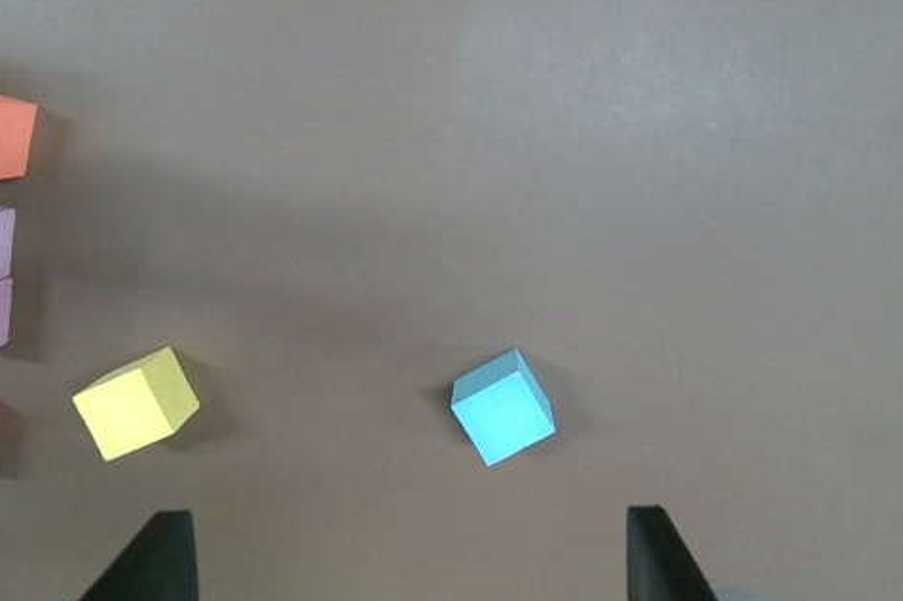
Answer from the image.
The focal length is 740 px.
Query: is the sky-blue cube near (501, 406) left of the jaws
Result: No.
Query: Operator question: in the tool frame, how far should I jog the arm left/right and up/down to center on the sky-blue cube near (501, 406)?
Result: Right: 1.8 inches and down: 4.4 inches.
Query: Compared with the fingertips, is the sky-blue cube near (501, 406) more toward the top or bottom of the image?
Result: Top.
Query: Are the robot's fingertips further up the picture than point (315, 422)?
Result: No.
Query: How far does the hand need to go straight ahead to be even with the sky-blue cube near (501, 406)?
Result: 15.6 inches.
